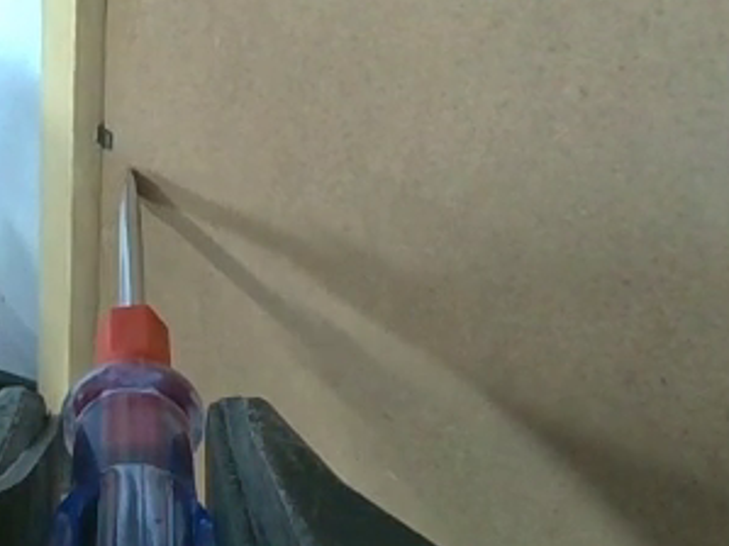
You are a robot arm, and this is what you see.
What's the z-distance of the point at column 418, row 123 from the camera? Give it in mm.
About 170 mm.

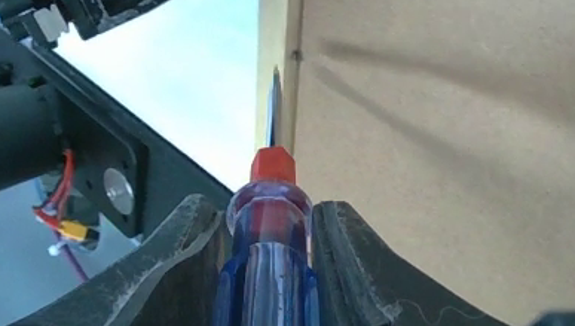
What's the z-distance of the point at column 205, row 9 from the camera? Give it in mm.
About 288 mm.

